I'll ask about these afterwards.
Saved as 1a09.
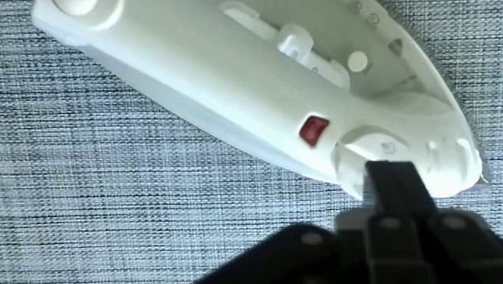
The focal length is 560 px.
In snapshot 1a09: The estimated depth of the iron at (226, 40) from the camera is 19.3 cm.
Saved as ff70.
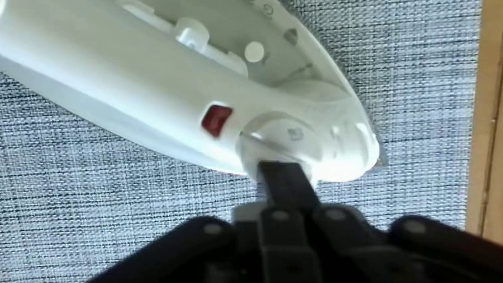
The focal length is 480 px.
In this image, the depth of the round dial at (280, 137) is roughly 17.5 cm.
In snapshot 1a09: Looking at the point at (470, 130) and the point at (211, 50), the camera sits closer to the point at (211, 50).
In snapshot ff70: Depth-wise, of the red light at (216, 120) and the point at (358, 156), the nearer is the red light at (216, 120).
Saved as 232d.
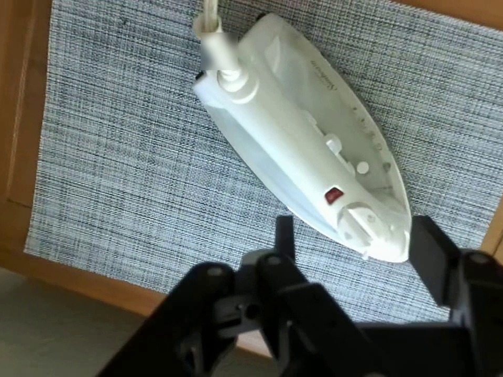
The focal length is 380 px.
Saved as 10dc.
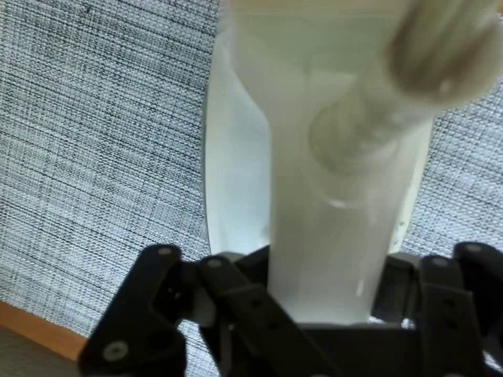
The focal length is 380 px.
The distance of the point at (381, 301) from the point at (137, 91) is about 20.4 cm.
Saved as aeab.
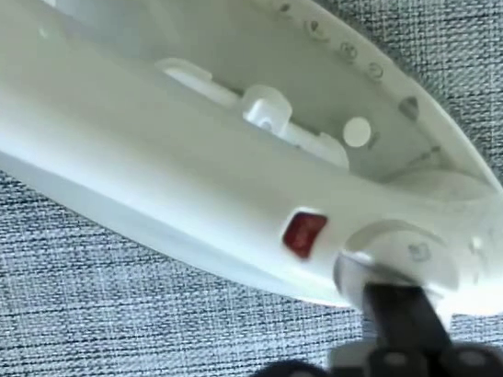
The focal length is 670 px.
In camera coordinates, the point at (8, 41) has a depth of 14.8 cm.
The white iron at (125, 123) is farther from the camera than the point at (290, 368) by 3.7 cm.
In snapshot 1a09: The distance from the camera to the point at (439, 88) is 27.6 cm.
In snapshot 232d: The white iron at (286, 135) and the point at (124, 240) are 24.8 cm apart.
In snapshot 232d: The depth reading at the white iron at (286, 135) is 22.9 cm.
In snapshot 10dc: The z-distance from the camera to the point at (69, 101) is 27.0 cm.
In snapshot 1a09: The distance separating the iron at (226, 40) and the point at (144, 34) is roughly 2.7 cm.
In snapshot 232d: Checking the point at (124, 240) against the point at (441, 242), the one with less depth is the point at (441, 242).
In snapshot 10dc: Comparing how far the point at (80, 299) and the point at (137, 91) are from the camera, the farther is the point at (80, 299).
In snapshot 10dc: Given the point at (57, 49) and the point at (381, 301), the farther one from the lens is the point at (57, 49).
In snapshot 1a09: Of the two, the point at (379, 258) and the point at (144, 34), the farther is the point at (144, 34).
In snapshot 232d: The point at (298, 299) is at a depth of 9.6 cm.
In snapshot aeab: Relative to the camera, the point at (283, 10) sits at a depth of 22.7 cm.
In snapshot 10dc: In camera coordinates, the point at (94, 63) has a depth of 26.0 cm.
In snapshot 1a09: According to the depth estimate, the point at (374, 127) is 20.1 cm from the camera.
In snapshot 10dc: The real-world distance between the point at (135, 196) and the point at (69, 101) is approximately 8.3 cm.
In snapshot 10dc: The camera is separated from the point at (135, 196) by 28.1 cm.
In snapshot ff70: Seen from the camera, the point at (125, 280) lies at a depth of 9.8 cm.
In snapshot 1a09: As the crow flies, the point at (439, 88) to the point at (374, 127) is 9.2 cm.
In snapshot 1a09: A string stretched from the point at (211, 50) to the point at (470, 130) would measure 16.3 cm.
